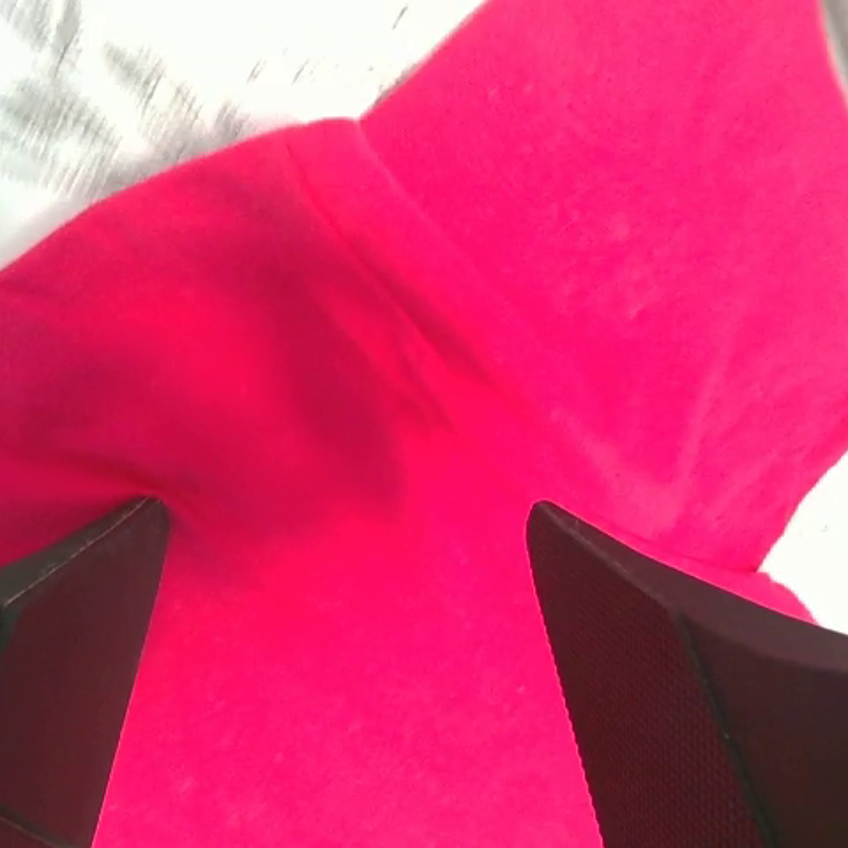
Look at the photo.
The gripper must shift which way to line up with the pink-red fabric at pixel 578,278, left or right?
Right.
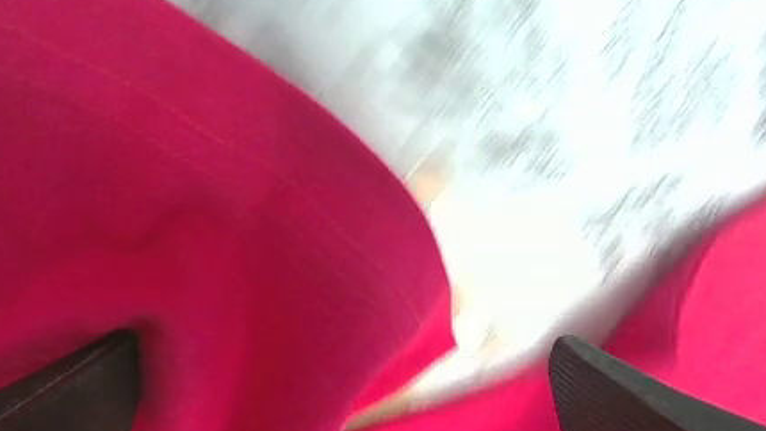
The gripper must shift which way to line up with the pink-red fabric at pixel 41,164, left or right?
Left.
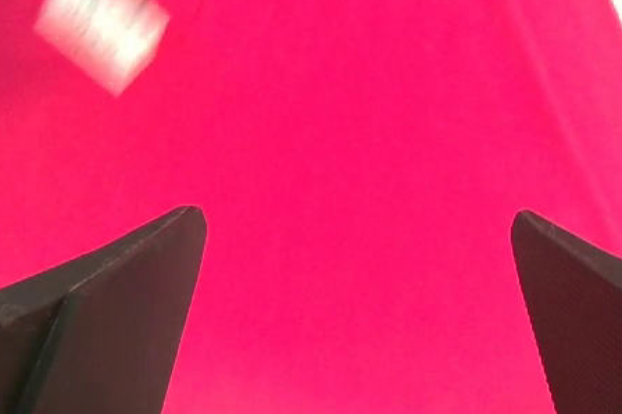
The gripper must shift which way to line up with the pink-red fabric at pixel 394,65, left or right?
Right.
